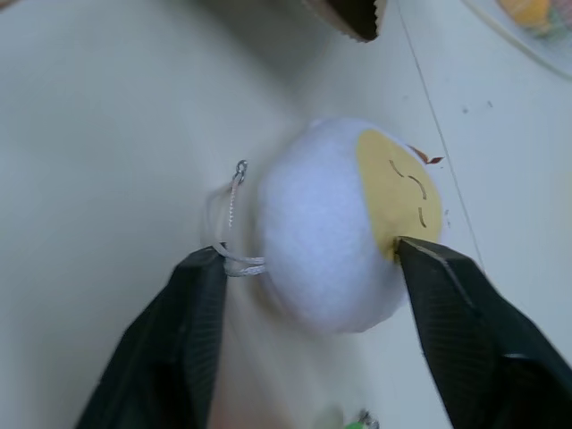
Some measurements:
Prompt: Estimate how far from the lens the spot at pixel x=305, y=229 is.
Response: ~9.4 centimeters

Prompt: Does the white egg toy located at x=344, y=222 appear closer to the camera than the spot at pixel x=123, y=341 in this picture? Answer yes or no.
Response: no

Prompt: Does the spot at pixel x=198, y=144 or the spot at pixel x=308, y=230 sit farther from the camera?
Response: the spot at pixel x=198, y=144

